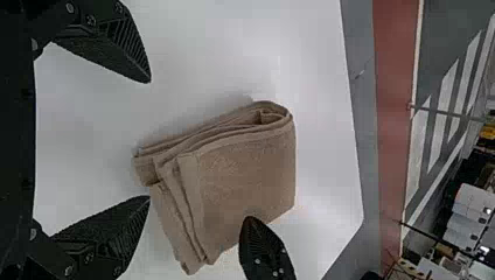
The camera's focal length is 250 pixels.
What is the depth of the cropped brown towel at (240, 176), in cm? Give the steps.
True span ≈ 18.8 cm
Endpoints: (158, 214), (294, 152)
Span in the image = √((294 - 158)² + (214 - 152)²) = 149 px
Distance from the camera = focal length × true span / span in the image = 250 × 18.8 / 149 = 31.5 cm
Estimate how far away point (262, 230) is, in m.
0.311
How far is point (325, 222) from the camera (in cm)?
63.5
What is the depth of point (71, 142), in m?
0.229
